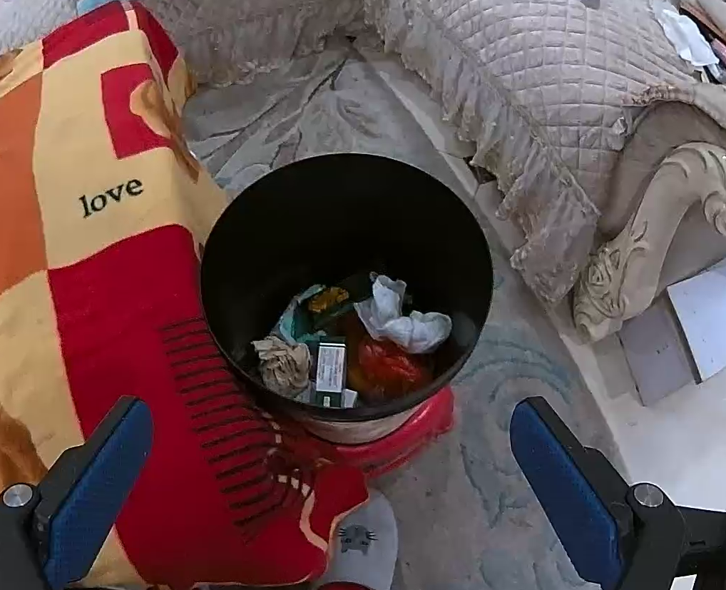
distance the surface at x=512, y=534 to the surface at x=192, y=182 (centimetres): 68.8
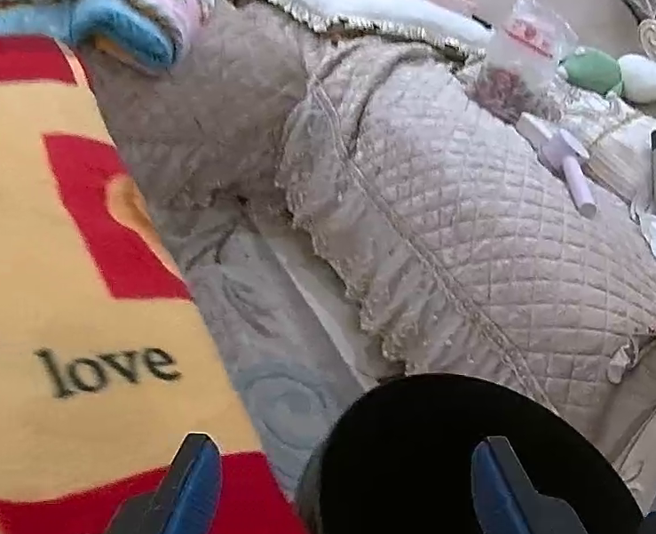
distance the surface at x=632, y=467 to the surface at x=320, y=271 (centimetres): 71.5
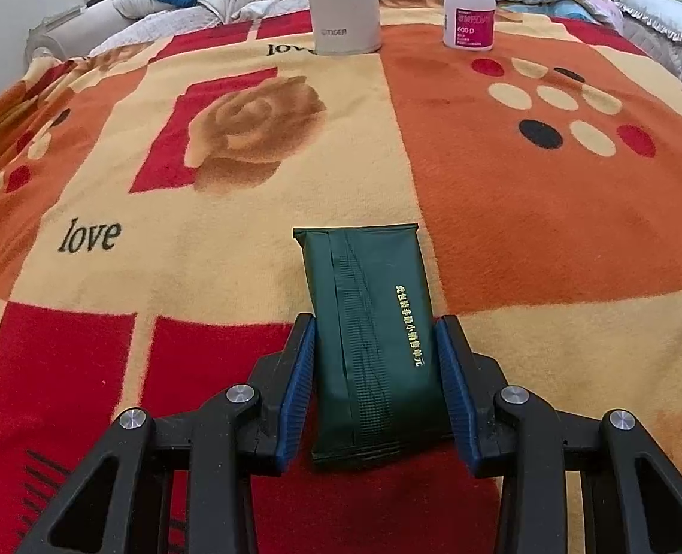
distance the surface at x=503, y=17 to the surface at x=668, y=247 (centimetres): 38.1
